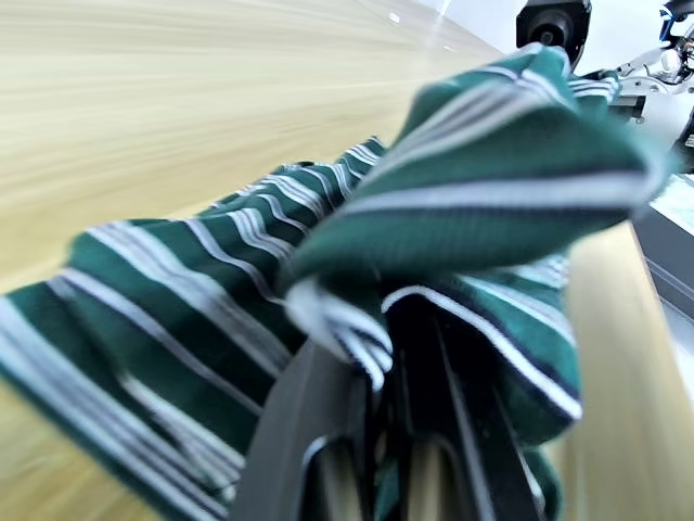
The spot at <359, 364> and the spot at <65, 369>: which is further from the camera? spot at <65, 369>
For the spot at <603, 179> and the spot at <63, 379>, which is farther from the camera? spot at <63, 379>
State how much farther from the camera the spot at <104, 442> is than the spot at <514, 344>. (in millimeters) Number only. 39
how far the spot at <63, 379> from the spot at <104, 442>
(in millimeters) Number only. 25
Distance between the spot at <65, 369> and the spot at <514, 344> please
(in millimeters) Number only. 134
